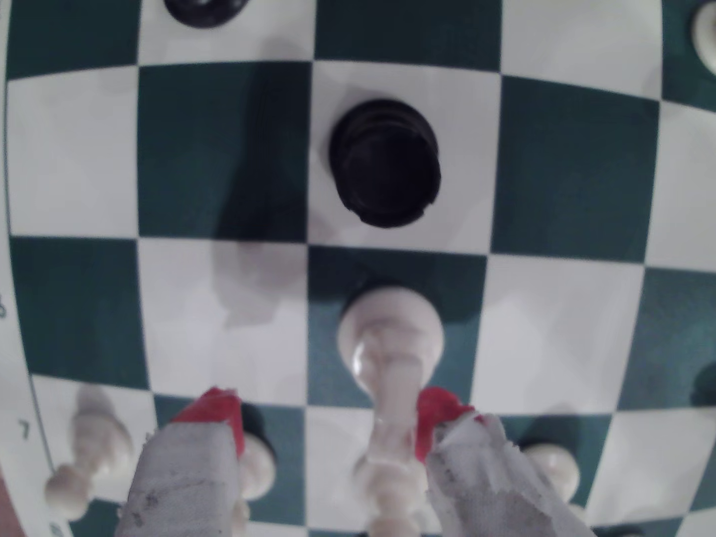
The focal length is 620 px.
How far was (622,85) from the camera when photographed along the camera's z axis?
114 mm

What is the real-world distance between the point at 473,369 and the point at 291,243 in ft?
0.159

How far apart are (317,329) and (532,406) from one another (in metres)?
0.053

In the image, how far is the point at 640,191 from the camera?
12.0cm

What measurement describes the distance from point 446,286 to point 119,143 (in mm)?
76

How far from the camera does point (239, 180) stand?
122 mm

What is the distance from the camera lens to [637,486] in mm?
142

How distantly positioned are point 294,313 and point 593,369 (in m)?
0.070

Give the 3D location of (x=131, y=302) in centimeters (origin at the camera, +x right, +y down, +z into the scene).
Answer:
(-5.1, 0.7, 13.0)

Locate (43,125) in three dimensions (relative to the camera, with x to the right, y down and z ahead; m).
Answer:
(-0.071, -0.033, 0.119)

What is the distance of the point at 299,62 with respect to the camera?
0.115m

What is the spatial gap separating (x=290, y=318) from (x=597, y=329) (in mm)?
69

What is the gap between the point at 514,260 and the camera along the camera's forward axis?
0.126 m

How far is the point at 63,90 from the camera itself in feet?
0.382

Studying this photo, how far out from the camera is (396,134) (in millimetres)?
86

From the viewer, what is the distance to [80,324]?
0.133 metres

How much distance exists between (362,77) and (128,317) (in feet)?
0.242

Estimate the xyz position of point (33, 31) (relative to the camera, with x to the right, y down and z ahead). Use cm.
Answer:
(-7.5, -5.6, 11.2)
